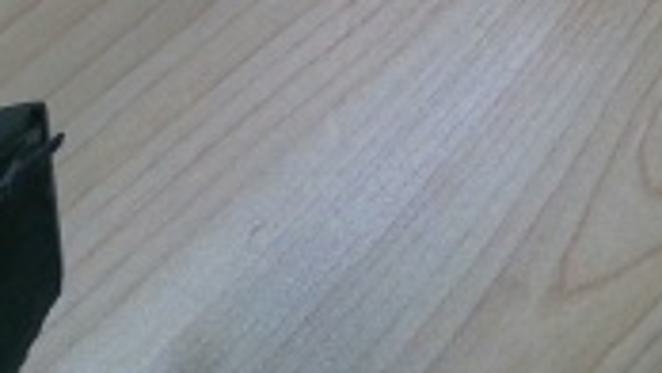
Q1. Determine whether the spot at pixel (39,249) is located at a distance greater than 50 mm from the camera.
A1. Yes.

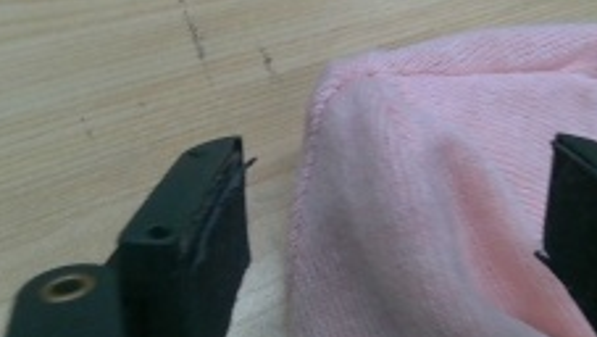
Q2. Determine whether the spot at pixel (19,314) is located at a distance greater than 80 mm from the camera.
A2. No.

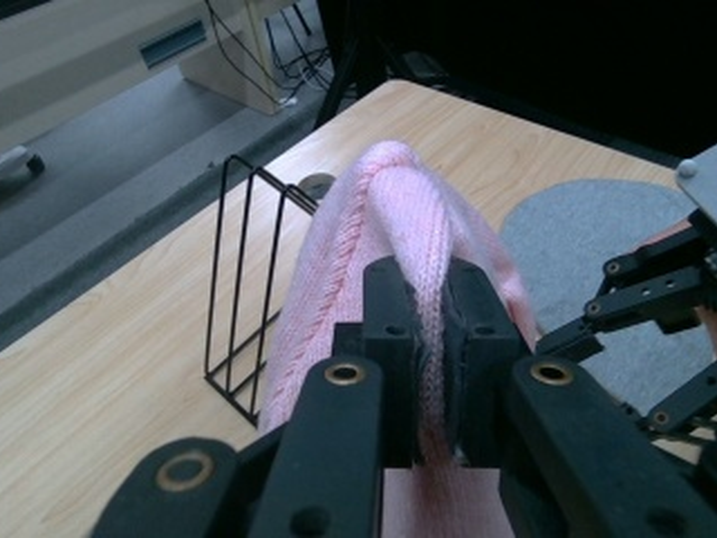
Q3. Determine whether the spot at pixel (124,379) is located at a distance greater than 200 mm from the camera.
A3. Yes.

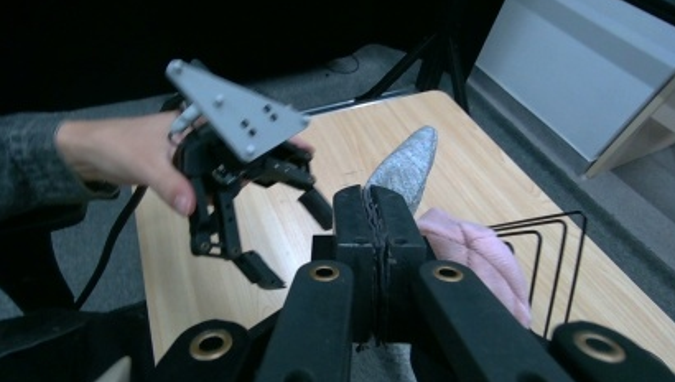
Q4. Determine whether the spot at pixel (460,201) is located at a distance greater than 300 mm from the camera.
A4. Yes.

